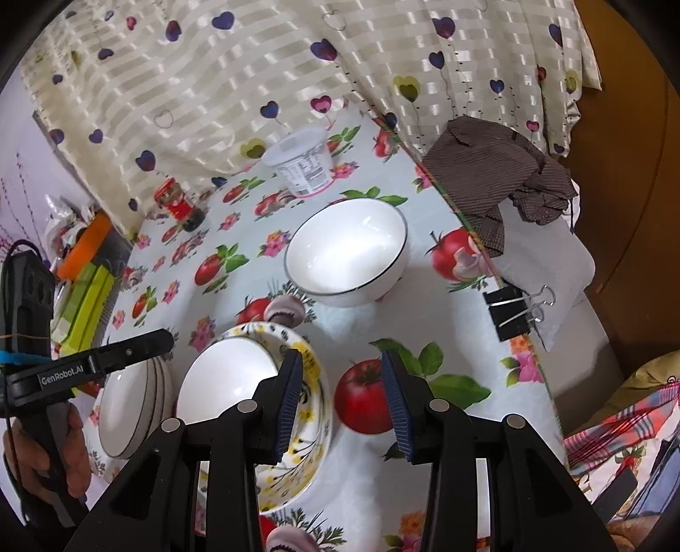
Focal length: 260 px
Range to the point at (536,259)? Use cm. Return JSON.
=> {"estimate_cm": 42.5}
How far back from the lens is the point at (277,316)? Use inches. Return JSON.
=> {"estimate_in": 11.7}
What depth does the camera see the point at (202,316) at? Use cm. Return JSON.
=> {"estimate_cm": 35.1}
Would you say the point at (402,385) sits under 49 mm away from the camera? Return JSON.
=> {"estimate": false}
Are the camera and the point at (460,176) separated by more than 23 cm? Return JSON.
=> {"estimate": true}
